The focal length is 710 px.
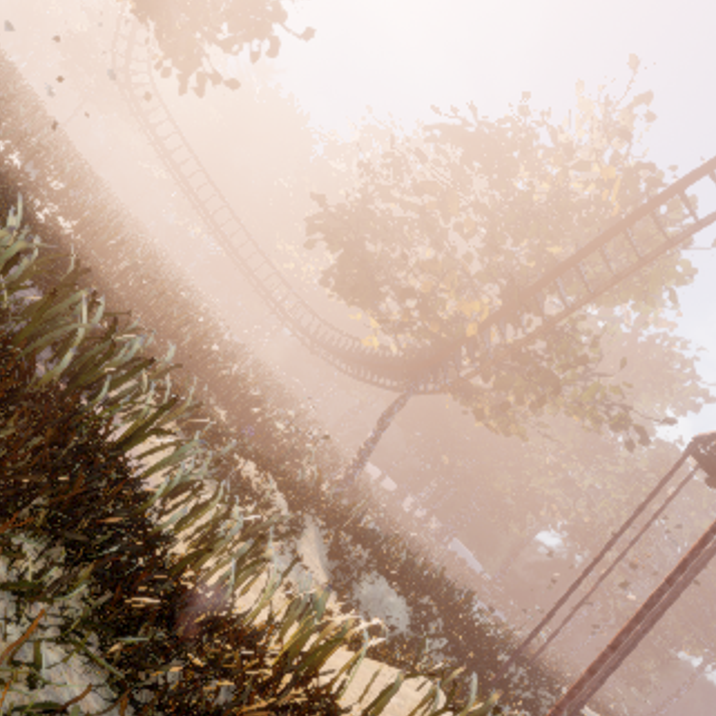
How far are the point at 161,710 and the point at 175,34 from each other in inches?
815

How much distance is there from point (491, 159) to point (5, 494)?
30344 mm

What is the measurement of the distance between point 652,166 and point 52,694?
29922mm

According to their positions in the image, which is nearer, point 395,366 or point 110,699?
point 110,699

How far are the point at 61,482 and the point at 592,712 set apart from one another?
1509 inches

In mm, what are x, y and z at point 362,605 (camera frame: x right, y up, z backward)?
(46, -6229, -17241)

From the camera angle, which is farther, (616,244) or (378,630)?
(616,244)

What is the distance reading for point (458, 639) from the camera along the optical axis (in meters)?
20.4

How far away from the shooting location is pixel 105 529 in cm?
490

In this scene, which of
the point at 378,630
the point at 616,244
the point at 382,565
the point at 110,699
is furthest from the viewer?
the point at 616,244

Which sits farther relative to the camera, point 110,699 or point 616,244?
point 616,244

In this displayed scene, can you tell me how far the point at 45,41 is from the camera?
75.2 meters

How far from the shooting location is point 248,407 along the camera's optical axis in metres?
24.8

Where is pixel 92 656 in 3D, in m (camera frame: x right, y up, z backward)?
(-1.53, -1.73, -3.72)

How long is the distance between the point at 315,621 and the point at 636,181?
28.0m

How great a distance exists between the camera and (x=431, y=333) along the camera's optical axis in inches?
1282

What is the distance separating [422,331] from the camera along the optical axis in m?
31.1

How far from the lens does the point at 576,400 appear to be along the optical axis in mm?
33758

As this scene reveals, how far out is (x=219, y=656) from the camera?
537cm

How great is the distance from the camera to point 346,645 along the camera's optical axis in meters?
14.0

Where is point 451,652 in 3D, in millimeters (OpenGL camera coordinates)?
(2457, -8103, -19073)

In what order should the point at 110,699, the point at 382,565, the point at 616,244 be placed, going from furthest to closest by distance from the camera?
the point at 616,244 > the point at 382,565 > the point at 110,699

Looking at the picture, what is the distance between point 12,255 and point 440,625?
17.2 m
